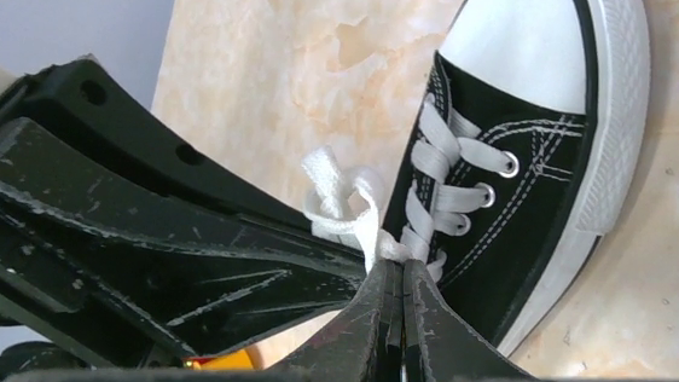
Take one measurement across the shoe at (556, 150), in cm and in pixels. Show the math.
True span: about 7.8 cm
Edges: (422, 108), (632, 174)
Span in pixels = sqrt((632 - 422)^2 + (174 - 108)^2) = 220 px
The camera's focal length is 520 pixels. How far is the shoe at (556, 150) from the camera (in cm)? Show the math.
Distance = focal length * true span / span in pixels = 520 * 7.8 / 220 = 18.4 cm
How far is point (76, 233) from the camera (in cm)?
15.4
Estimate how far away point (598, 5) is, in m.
0.16
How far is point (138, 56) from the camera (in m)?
0.58
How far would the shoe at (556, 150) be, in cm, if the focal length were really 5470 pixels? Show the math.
Distance = focal length * true span / span in pixels = 5470 * 7.8 / 220 = 193.9 cm
